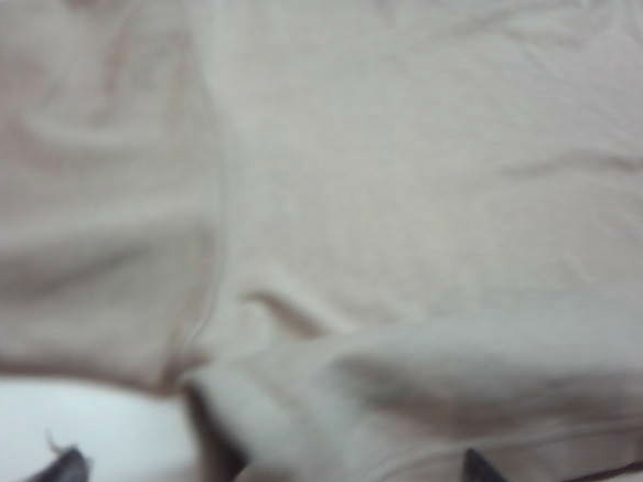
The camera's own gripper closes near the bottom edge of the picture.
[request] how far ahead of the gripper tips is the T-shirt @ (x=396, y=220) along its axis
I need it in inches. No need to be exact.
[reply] Still 6 in.
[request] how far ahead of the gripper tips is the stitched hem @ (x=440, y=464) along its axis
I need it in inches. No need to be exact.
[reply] Still 2 in.
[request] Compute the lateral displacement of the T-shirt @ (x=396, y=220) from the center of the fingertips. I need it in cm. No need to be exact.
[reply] About 5 cm to the right.
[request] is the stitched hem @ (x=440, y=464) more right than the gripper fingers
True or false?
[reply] true
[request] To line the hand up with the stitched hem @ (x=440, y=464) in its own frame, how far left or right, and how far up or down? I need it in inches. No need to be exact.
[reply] Move the gripper 2 in to the right and 3 in down.
